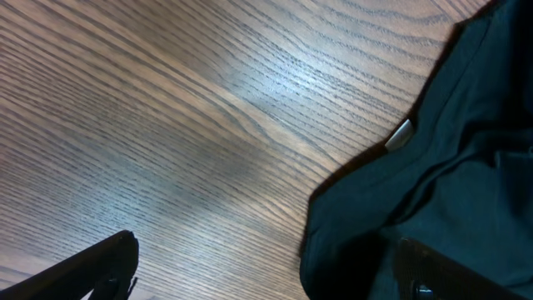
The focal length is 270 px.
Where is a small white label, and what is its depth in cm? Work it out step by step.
Position in the image: (400, 137)
Endpoints: (388, 150), (412, 125)
Span in pixels = sqrt((412 - 388)^2 + (150 - 125)^2) = 35 px
Physical span ≈ 2.5 cm
Distance from the camera = focal length * physical span / span in pixels = 270 * 2.5 / 35 = 19.3 cm
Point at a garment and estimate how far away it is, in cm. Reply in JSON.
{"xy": [443, 194], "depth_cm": 22.4}
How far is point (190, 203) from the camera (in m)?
0.189
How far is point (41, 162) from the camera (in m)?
0.163
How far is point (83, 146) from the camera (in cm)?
16.5
